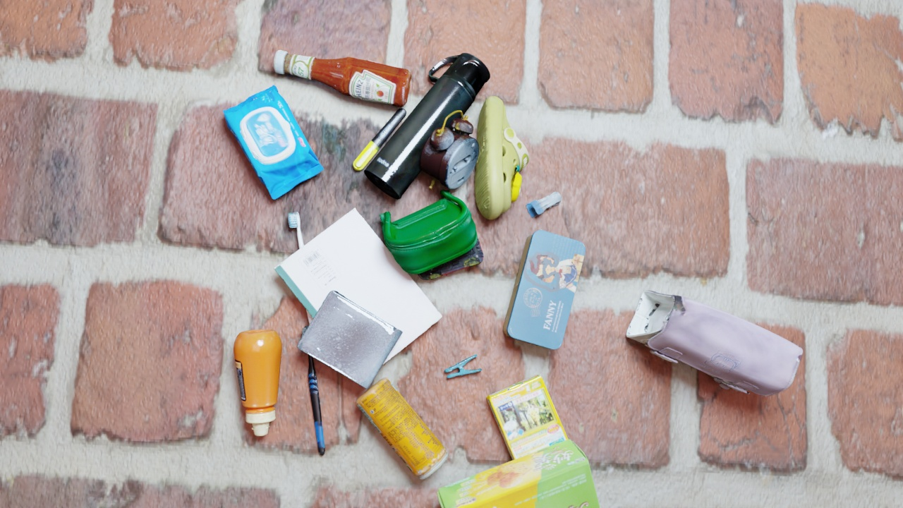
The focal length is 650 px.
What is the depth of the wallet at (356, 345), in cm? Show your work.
Opposite edges: (313, 317), (385, 361)
Actual span across the view ≈ 12.0 cm
Span in pixels = √((385 - 313)² + (361 - 317)²) = 84 px
Depth = focal length × actual span / span in pixels = 650 × 12.0 / 84 = 92.9 cm
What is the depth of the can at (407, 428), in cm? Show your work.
Opposite edges: (369, 388), (437, 469)
Actual span across the view ≈ 15.2 cm
Span in pixels = √((437 - 369)² + (469 - 388)²) = 106 px
Depth = focal length × actual span / span in pixels = 650 × 15.2 / 106 = 93.2 cm
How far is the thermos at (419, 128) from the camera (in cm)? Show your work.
Opposite edges: (472, 54), (380, 191)
Actual span across the view ≈ 25.2 cm
Span in pixels = √((472 - 380)² + (191 - 54)²) = 165 px
Depth = focal length × actual span / span in pixels = 650 × 25.2 / 165 = 99.3 cm
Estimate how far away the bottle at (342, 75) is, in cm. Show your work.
Opposite edges: (273, 60), (409, 90)
Actual span across the view ≈ 21.2 cm
Span in pixels = √((409 - 273)² + (90 - 60)²) = 139 px
Depth = focal length × actual span / span in pixels = 650 × 21.2 / 139 = 99.1 cm
